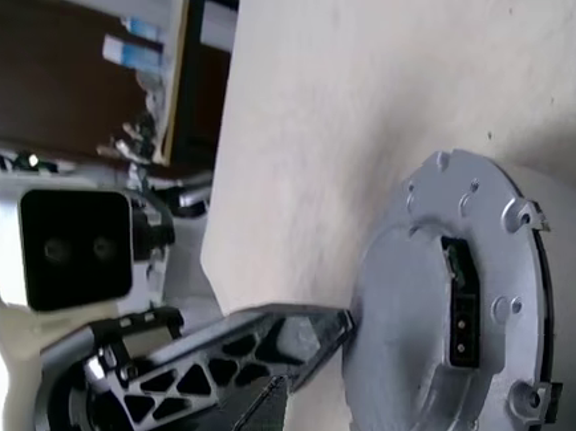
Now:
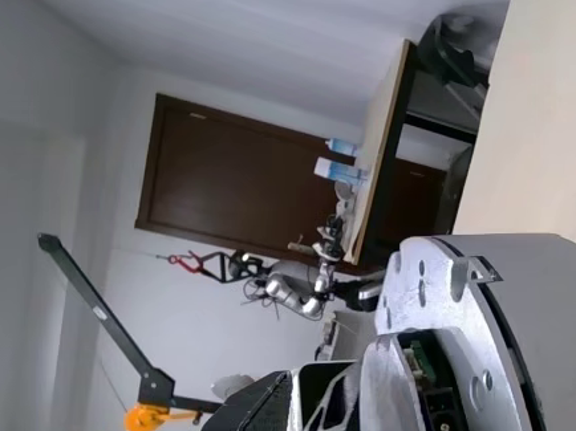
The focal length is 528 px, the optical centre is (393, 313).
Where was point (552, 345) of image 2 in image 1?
moved
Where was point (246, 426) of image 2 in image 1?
on the gripper
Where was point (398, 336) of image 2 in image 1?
on the gripper
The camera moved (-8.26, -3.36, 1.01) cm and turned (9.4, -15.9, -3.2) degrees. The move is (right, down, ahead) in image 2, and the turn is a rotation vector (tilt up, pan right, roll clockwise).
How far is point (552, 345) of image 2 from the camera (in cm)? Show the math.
Match in image 1: it moved, so can't triangulate
Depth ≈ 6.9 cm
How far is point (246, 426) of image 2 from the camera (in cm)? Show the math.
Match in image 1: it moves with the camera, so can't triangulate
Depth ≈ 8.0 cm
